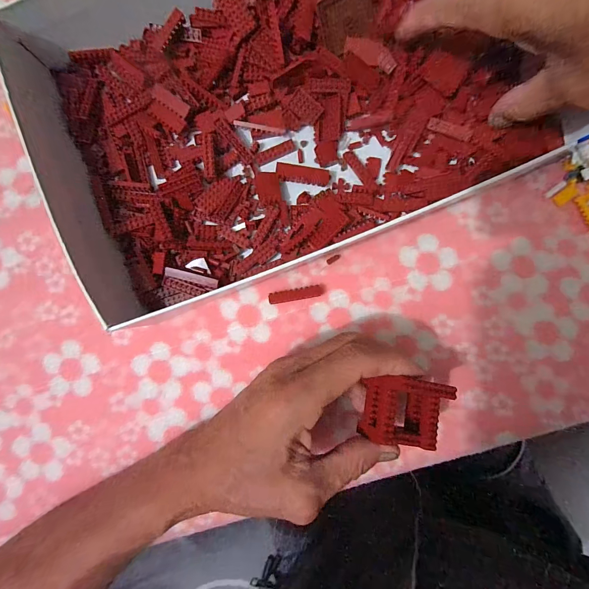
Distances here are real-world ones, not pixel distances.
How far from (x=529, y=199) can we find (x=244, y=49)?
0.248 meters

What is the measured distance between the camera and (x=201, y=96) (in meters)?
0.240

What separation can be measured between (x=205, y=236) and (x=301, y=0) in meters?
0.191

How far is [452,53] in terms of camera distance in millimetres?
222

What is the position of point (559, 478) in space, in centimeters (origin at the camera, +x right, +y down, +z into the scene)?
(41.8, 29.0, 48.8)

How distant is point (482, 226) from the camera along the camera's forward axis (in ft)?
0.792

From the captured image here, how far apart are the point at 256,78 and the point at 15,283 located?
253mm

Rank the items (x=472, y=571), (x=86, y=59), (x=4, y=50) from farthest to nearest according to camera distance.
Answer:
(x=472, y=571)
(x=86, y=59)
(x=4, y=50)

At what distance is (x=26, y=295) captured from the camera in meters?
0.251

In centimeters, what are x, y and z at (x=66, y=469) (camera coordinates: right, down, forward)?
(-17.4, 13.4, 23.7)

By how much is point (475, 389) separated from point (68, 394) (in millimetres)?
312

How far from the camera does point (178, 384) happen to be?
240mm

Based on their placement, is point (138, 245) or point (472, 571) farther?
point (472, 571)

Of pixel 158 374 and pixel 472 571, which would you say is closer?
pixel 158 374

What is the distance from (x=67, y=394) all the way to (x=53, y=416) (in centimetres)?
1.9

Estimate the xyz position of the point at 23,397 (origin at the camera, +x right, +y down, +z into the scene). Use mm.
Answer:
(-212, 80, 242)

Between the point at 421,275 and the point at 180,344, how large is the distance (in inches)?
7.74

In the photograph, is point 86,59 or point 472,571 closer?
point 86,59

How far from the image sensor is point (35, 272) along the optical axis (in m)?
0.250

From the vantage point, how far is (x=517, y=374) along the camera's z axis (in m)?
0.232

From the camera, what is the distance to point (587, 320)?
0.771ft

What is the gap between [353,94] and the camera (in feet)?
0.775

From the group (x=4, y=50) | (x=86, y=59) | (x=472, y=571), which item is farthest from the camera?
(x=472, y=571)
